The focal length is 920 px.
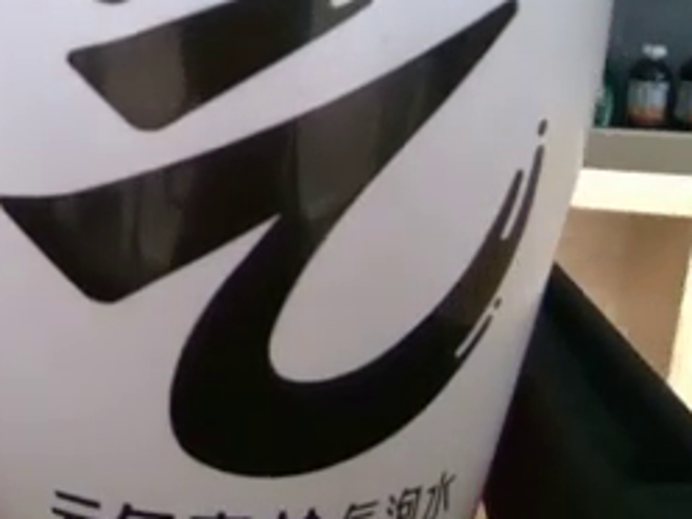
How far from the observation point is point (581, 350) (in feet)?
0.342

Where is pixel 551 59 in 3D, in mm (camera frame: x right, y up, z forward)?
(15, 15, 75)

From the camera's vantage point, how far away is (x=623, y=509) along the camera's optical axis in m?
0.084

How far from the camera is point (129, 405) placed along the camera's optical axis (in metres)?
0.073

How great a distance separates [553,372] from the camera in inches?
3.96

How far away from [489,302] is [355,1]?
0.030m

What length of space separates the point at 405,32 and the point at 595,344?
0.050m

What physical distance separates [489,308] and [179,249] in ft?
0.093

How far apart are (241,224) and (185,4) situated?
17mm

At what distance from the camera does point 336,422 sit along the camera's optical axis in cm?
7.8

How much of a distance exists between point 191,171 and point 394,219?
16 mm

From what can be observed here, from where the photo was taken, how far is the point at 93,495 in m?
0.078

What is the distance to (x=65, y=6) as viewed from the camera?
0.059 metres

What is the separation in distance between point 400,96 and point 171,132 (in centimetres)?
1.6

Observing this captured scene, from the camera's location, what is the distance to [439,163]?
0.071 meters

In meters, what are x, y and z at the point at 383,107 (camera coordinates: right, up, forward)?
(0.002, 0.011, 0.067)

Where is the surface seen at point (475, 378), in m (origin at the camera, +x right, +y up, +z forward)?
(0.011, -0.010, 0.085)

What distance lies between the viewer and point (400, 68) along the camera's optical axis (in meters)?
0.066
